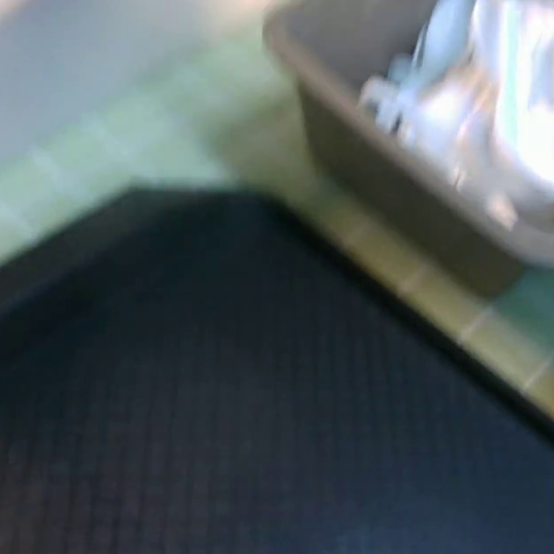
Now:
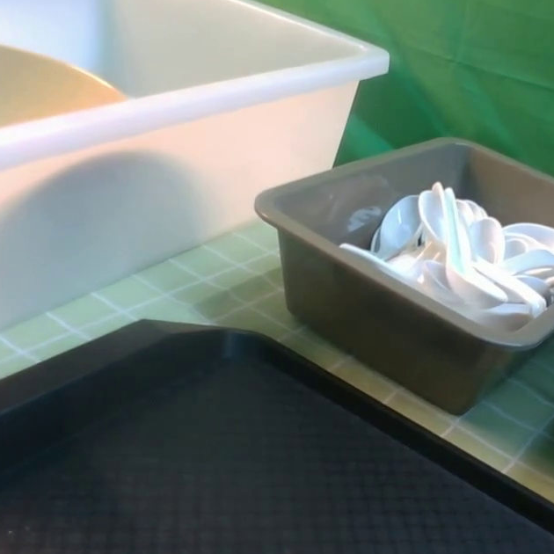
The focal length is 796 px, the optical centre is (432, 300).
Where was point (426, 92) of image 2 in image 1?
out of view
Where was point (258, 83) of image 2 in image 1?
out of view
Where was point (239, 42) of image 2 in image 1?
out of view
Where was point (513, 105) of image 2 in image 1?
out of view
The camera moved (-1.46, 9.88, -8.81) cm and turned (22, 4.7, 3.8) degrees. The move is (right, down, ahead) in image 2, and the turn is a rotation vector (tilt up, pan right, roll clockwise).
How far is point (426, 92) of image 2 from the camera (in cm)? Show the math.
Same point in image 1: out of view, so can't triangulate
Depth: about 78.0 cm
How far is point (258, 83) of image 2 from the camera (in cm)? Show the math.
Same point in image 1: out of view, so can't triangulate
Depth: about 55.0 cm
